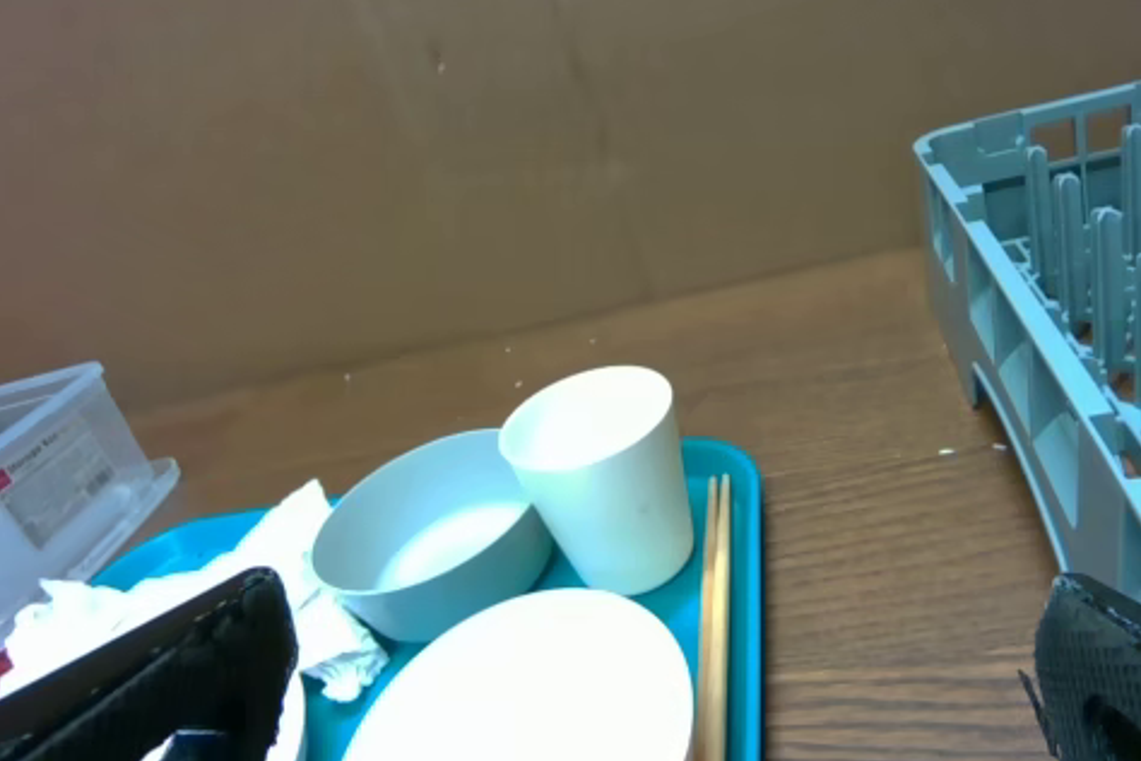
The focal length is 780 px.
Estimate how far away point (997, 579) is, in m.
0.306
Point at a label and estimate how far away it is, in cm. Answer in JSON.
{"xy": [20, 470], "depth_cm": 48.9}
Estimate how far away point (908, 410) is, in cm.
41.8
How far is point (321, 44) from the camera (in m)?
0.584
